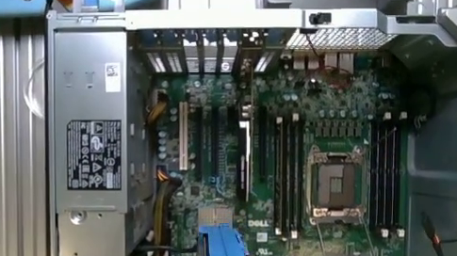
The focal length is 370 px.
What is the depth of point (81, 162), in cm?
34.0
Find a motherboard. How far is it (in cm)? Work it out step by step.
Pixel: (289, 155)
Edge pixels: (158, 174), (405, 174)
Apparent span = 405 - 158 = 247 px
Actual span ≈ 31.8 cm
Distance from the camera = focal length * actual span / apparent span = 370 * 31.8 / 247 = 47.6 cm
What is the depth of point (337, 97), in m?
0.477
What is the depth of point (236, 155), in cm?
48.7
